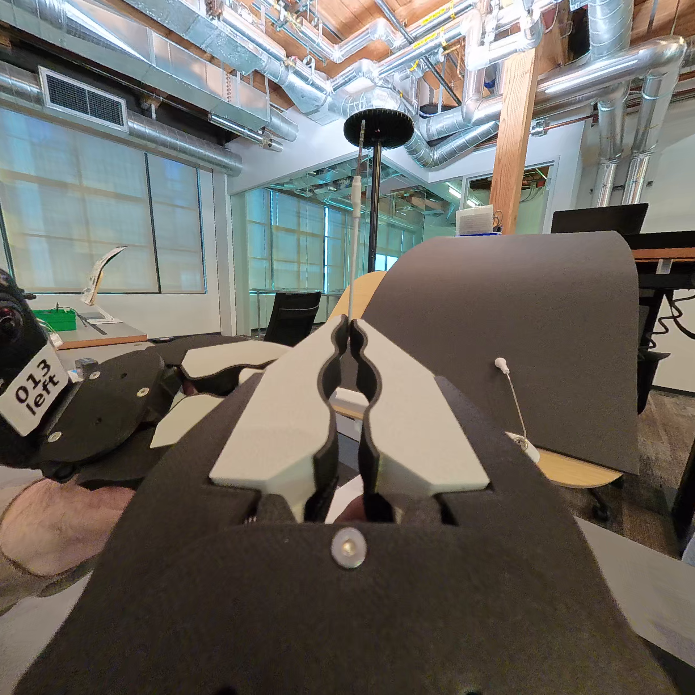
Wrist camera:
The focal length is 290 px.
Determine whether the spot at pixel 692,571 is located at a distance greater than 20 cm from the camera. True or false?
true
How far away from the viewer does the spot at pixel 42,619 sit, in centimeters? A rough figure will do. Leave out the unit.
26
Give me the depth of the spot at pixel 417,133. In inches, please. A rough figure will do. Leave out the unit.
119
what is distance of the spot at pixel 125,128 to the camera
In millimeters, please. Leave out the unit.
3383
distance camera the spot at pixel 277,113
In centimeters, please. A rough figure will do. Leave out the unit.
342
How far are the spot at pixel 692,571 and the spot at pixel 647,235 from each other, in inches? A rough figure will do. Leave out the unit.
48
